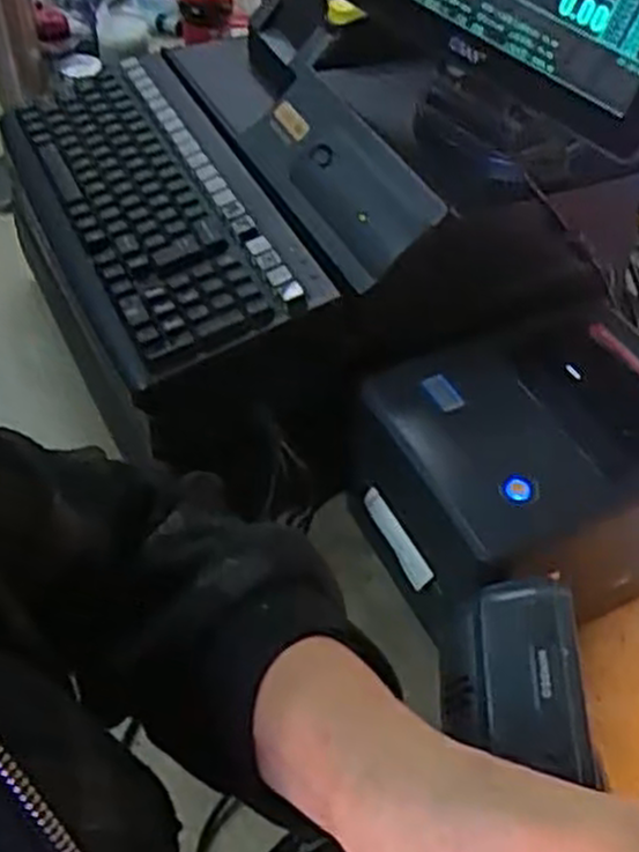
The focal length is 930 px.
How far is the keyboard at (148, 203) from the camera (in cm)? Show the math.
Edges: (73, 85), (236, 345)
Actual size ≈ 24.2 cm
Size in pixels = √((236 − 73)² + (345 − 85)²) = 307 px
Distance = focal length × actual size / size in pixels = 930 × 24.2 / 307 = 73.3 cm
